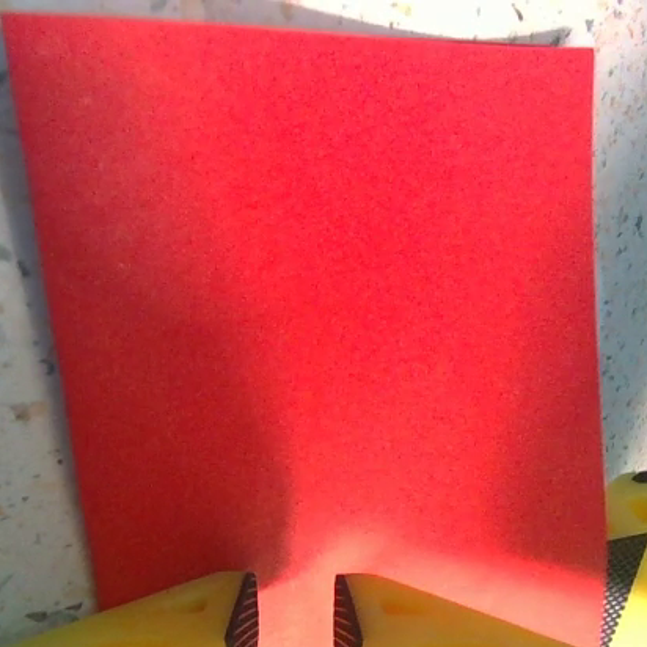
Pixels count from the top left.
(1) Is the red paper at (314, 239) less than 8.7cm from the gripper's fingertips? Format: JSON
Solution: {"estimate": true}
